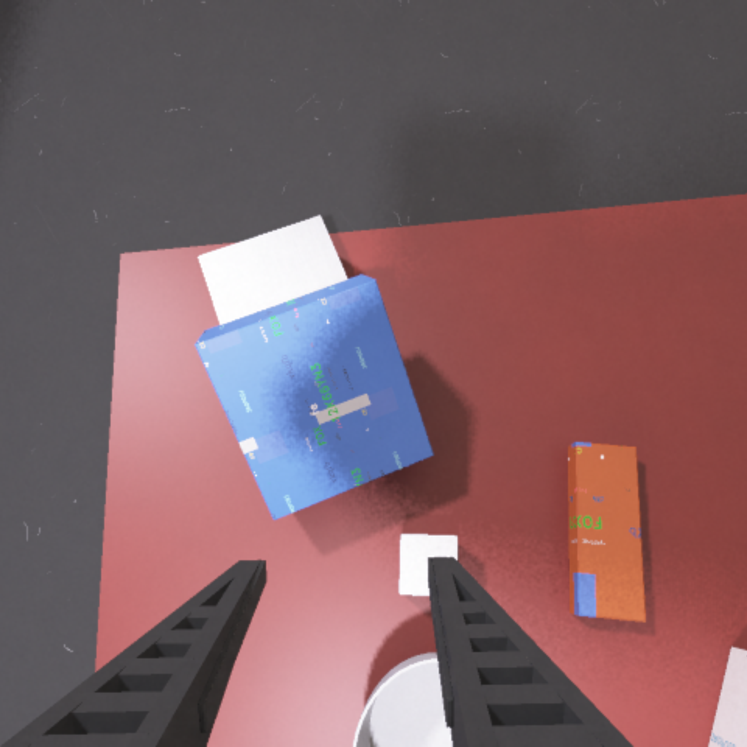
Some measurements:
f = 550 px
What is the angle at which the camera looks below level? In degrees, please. 71°
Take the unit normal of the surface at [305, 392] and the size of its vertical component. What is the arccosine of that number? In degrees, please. 35°
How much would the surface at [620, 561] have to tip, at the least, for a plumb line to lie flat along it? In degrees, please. 90°
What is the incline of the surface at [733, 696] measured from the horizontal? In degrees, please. 90°
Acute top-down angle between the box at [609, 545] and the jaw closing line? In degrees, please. 84°
